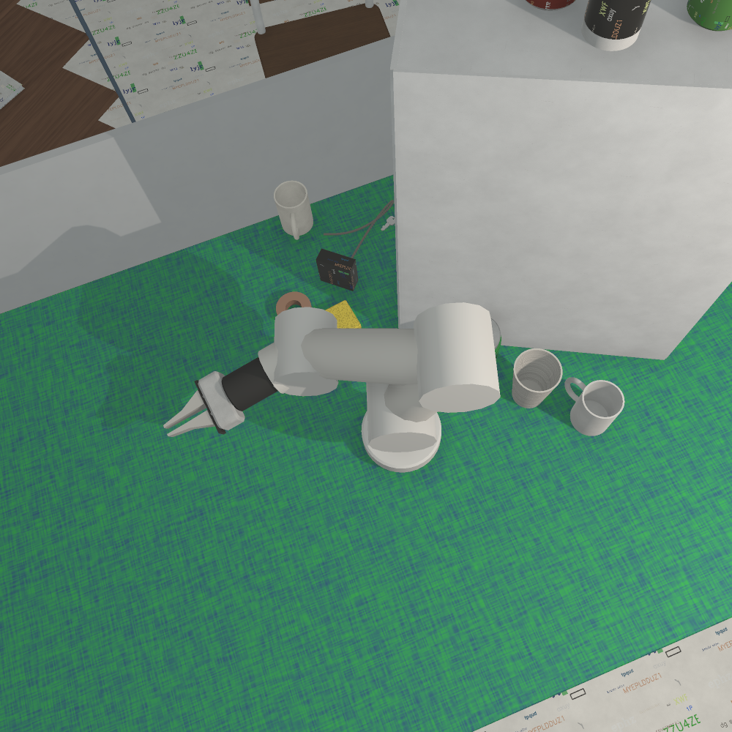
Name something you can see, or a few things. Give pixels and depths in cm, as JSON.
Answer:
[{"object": "box", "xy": [337, 269], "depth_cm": 133.4}]

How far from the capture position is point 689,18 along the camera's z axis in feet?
2.455

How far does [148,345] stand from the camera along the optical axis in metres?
1.371

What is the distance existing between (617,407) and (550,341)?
6.81 inches

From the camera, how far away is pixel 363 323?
53.65 inches

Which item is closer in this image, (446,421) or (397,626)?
(397,626)

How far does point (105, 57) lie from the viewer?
296.9cm

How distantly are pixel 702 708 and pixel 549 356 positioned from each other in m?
1.304

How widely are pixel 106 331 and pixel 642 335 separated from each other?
3.368ft

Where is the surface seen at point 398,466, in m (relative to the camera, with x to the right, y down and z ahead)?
(0.057, 0.177, 1.210)

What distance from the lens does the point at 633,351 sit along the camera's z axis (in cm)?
128.0

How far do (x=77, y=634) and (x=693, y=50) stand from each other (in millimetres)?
1227

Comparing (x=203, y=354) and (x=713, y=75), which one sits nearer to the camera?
(x=713, y=75)

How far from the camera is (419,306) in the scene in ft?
4.015

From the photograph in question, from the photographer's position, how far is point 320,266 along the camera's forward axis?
1.349 meters

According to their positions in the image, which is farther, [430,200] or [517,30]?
[430,200]

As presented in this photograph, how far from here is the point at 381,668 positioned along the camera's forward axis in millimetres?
1114

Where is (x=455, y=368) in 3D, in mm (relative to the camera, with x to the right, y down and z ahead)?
(116, 3, 894)
